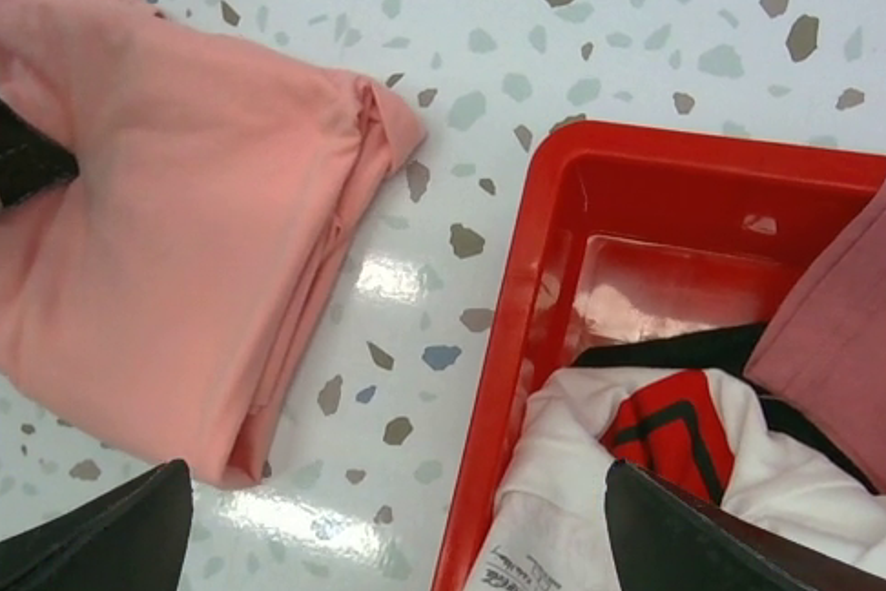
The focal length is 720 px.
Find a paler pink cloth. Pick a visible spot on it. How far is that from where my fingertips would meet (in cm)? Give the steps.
Where the fingertips would meet: at (395, 480), depth ≈ 14.9 cm
Paler pink cloth: at (146, 300), depth ≈ 36.8 cm
Forward = object depth - fingertip depth = 36.8 - 14.9 = 21.9 cm
Right of the fingertips ≈ -13.0 cm
Down from the fingertips ≈ -6.6 cm
Distance = √(forward² + right² + down²) = √(21.9² + (-13.0)² + (-6.6)²) = 26.3 cm
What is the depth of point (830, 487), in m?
0.250
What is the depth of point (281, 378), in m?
0.352
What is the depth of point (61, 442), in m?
0.407
